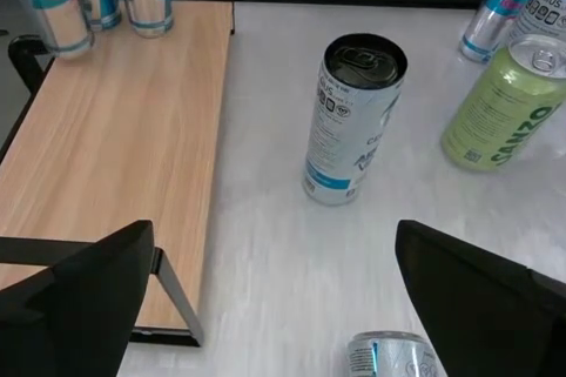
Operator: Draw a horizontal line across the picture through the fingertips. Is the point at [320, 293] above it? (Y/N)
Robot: N
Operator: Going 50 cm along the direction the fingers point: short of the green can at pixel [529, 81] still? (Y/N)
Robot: N
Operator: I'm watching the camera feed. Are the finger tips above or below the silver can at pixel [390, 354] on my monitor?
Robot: above
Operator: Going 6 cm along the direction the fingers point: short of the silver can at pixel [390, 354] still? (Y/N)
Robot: Y
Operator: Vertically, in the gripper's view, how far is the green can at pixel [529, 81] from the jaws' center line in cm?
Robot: up by 1.9 cm
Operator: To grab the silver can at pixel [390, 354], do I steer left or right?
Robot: right
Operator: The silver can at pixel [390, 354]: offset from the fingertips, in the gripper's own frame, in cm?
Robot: right by 8.8 cm, down by 13.6 cm and forward by 8.9 cm
